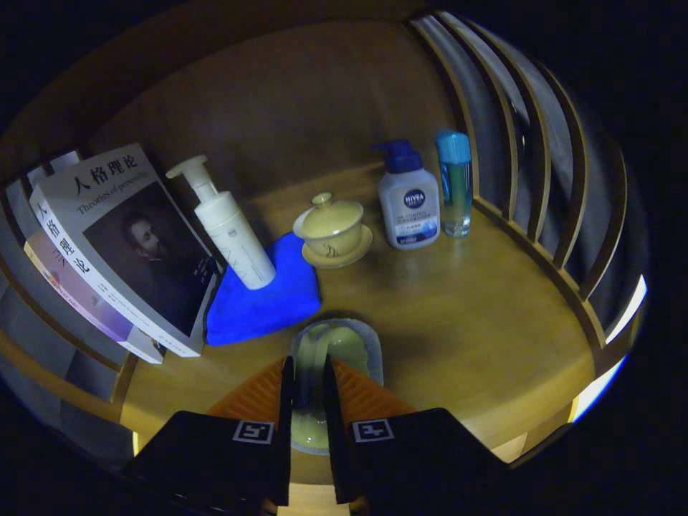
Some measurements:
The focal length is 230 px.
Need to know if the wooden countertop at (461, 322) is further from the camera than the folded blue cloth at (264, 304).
No
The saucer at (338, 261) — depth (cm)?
25.6 centimeters
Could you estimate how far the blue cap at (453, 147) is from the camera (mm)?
182 millimeters
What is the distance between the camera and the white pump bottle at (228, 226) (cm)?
20.4 centimeters
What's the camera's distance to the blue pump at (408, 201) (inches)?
8.6 inches
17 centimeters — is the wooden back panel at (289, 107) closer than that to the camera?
No
